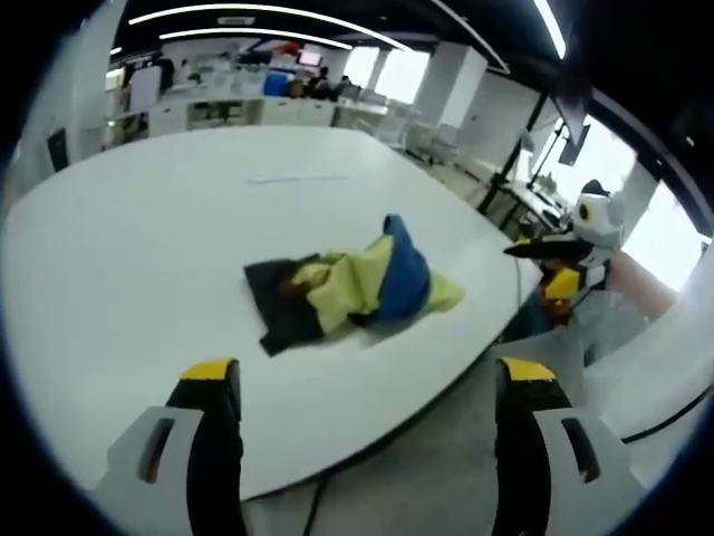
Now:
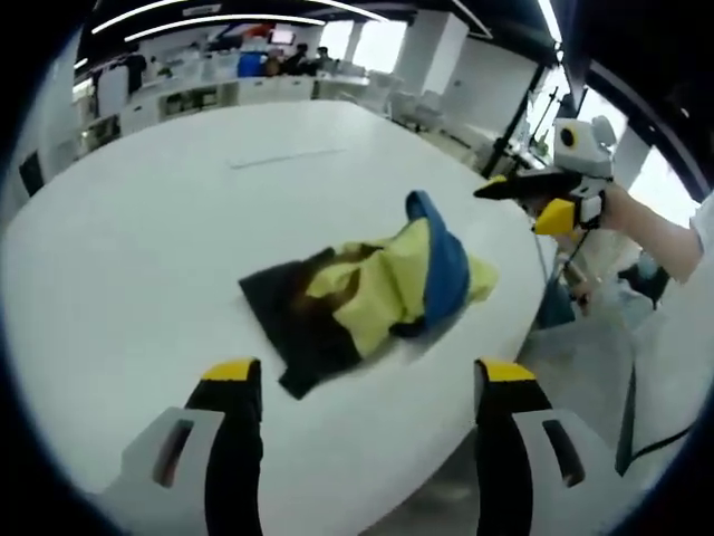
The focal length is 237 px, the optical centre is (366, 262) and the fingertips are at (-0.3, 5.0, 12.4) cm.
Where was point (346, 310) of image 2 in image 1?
[315, 294]
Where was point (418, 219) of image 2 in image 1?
[387, 236]
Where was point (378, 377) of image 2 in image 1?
[337, 353]
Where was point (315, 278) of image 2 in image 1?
[299, 271]
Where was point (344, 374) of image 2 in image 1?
[310, 344]
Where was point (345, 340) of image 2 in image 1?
[313, 316]
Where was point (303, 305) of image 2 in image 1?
[288, 287]
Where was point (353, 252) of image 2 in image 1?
[333, 258]
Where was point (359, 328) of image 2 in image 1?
[324, 310]
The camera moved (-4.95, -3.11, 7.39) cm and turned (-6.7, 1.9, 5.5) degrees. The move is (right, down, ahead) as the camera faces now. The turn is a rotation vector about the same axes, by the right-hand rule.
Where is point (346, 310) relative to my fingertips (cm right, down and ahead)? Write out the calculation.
Match in image 1: (315, 294)
Lens distortion: small
Corrected for the turn = (315, 294) rotated by (6.7, -1.9, -5.5) degrees = (309, 271)
Disparity in y = 271 − 310 = -39 px
Pixels from centre = 271 − 262 = 9 px
Depth = (focal length × move down − pixels from centre × move ahead) ÷ disparity = (237 × (-3.11) − 9 × 7.39) ÷ (-39) = (-737.07 − 66.51) ÷ (-39) = -803.58 ÷ (-39) = 20.6 cm
Right of the camera = (x − centre x) × depth ÷ focal length = (346 − 366) × 20.6 ÷ 237 = -1.7 cm
Down from the camera = (y − centre y) × depth ÷ focal length = (310 − 262) × 20.6 ÷ 237 = 4.2 cm
From the fingertips = (right, down, depth) − fingertips = (-1.7, 4.2, 20.6) − (-0.3, 5.0, 12.4) = (-1.4, -0.8, 8.2) cm
Between the fingers? no
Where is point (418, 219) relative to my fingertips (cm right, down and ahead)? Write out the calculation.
Match in image 1: (387, 236)
Lens distortion: small
Corrected for the turn = (387, 236) rotated by (6.7, -1.9, -5.5) degrees = (375, 206)
Disparity in x = 375 − 418 = -43 px
Pixels from centre = 375 − 366 = 9 px
Depth = (focal length × move right − pixels from centre × move ahead) ÷ disparity = (237 × (-4.95) − 9 × 7.39) ÷ (-43) = (-1173.15 − 66.51) ÷ (-43) = -1239.66 ÷ (-43) = 28.8 cm
Right of the camera ≈ 6.5 cm
Down from the camera ≈ -5.3 cm
From the fingertips = (right, down, depth) − fingertips = (6.5, -5.3, 28.8) − (-0.3, 5.0, 12.4) = (6.8, -10.3, 16.4) cm
Between the fingers? no
